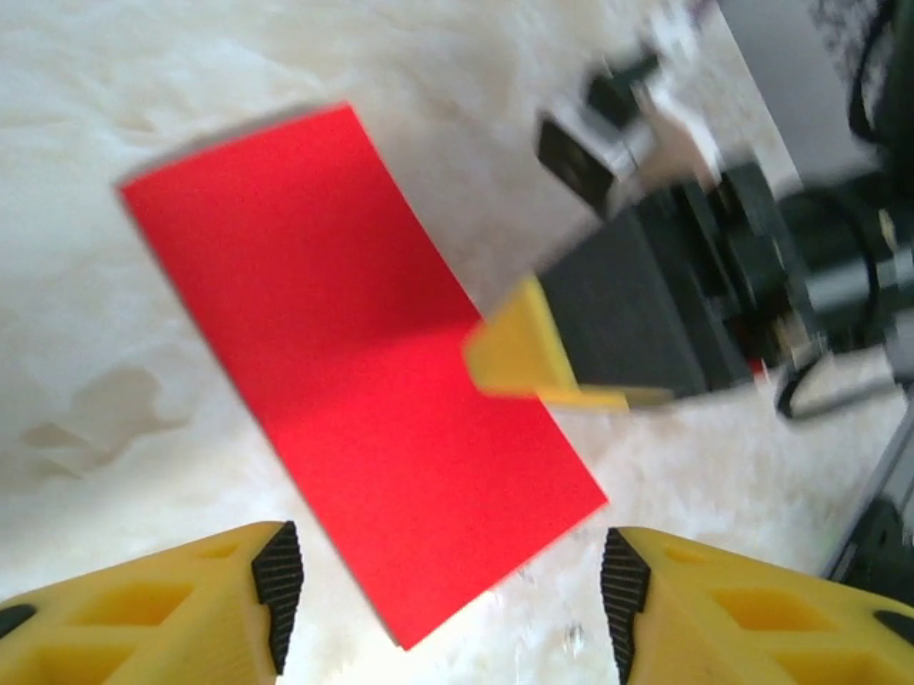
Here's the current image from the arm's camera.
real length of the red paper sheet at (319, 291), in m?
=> 0.214 metres
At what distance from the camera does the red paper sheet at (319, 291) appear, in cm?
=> 22.9 centimetres
